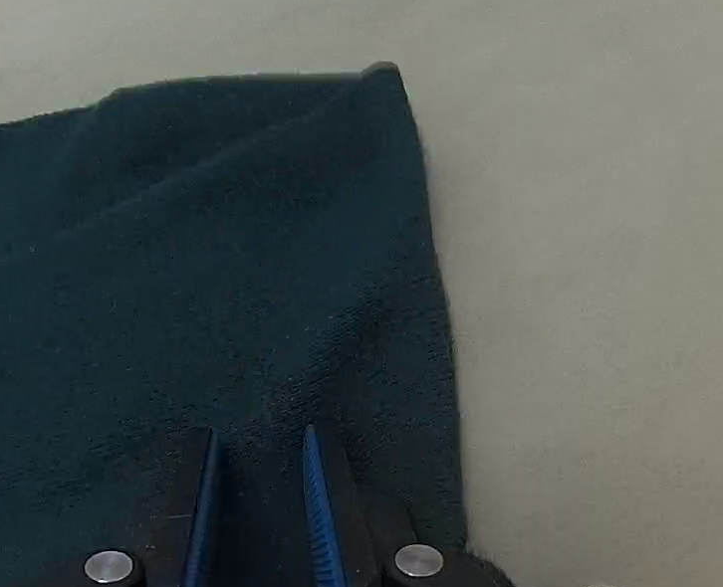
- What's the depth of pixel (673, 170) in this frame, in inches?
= 7.0
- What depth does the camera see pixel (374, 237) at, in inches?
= 6.6
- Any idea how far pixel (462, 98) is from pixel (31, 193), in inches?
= 6.5
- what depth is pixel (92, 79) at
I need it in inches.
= 10.2
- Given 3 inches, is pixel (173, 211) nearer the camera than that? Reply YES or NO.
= NO
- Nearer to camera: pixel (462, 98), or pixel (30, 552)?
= pixel (30, 552)
